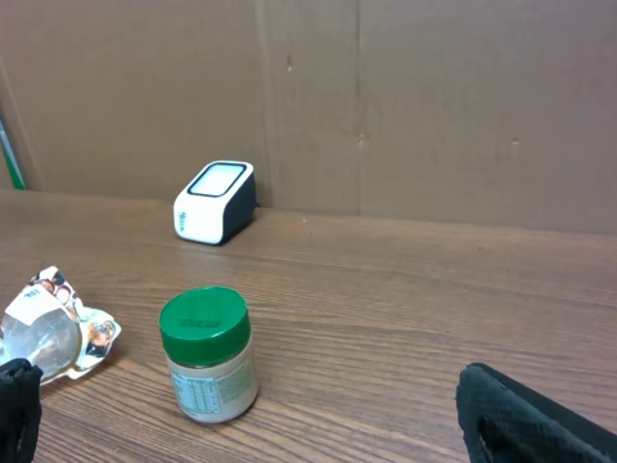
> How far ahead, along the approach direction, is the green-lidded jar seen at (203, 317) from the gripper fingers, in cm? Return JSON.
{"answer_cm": 17.9}
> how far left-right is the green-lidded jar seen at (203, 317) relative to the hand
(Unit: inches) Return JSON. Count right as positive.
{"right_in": -1.6}
